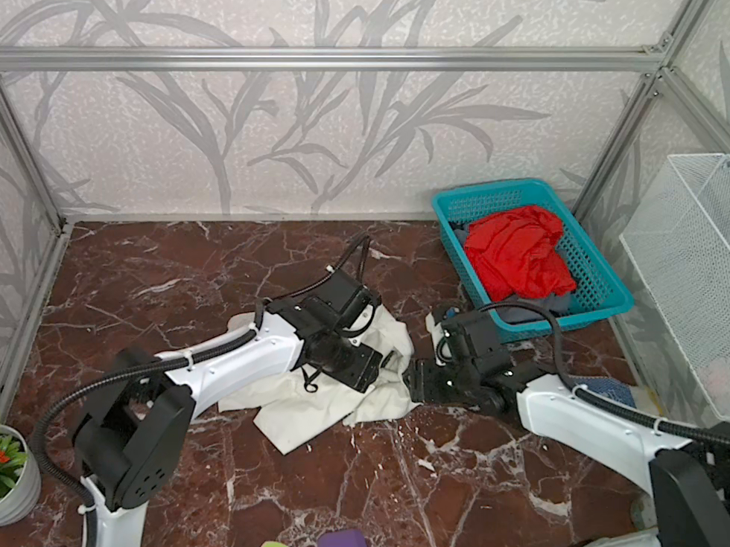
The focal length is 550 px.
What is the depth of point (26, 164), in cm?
111.8
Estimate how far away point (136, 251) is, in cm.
118.1
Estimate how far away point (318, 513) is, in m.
0.838
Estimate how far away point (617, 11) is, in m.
0.930
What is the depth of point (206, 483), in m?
0.868
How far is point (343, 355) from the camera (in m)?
0.771
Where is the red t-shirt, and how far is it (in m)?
(512, 254), 1.031 m
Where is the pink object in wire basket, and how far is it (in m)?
(717, 375), 0.757 m
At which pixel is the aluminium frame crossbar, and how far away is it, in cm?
(609, 59), 97.4 cm
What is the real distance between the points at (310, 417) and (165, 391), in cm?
47.3
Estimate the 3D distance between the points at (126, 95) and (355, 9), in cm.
45.4
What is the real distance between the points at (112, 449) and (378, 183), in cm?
88.4
